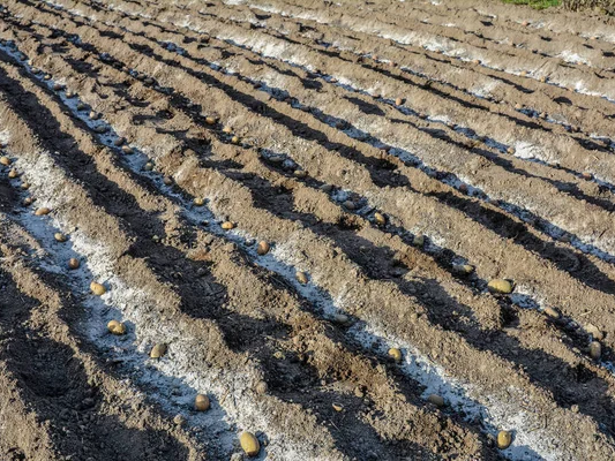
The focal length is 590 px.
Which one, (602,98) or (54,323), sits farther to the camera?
(602,98)

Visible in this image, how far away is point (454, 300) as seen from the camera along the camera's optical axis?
392cm

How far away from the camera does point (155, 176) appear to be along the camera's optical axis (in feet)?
18.3

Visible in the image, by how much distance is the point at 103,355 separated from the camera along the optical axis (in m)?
3.61

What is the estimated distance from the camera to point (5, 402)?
3.18 m

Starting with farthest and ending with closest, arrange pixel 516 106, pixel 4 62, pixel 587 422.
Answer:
1. pixel 4 62
2. pixel 516 106
3. pixel 587 422

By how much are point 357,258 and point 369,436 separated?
1527 millimetres

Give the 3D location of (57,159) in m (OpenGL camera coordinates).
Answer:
(-2.37, 0.67, -5.57)

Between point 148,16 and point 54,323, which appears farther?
point 148,16

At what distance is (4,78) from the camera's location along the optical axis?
304 inches

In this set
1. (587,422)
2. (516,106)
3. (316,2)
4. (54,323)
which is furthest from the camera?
(316,2)

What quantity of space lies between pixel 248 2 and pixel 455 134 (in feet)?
23.4

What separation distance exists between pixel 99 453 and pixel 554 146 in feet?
16.1

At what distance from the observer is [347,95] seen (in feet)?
22.9

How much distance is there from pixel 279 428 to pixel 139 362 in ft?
3.39

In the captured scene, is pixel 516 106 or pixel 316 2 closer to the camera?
pixel 516 106

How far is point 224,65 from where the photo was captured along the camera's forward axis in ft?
26.8

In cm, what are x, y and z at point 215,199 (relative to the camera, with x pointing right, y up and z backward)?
(-81, 27, -513)

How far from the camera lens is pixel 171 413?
3237 mm

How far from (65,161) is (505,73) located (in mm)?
5519

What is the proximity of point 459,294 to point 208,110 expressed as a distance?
4.04m

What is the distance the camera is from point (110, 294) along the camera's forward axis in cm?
411

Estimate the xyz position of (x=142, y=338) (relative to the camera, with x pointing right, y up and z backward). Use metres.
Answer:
(-1.05, -0.69, -3.75)
